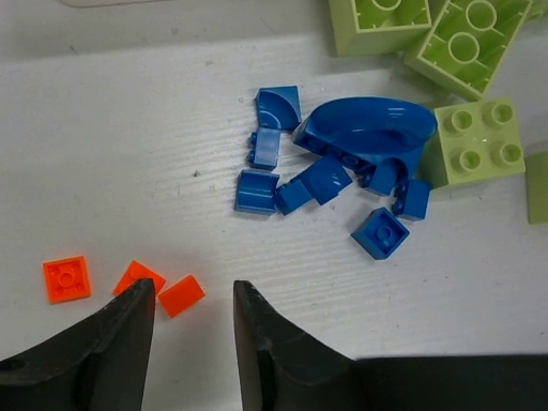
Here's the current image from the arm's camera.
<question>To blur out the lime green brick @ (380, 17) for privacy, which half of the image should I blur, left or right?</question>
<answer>right</answer>
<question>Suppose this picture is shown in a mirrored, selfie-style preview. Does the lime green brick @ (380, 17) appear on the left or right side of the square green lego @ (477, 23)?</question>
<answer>right</answer>
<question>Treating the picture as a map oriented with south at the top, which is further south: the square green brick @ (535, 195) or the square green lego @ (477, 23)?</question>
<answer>the square green lego</answer>
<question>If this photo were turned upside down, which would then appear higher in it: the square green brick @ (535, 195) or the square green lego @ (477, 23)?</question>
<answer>the square green brick</answer>
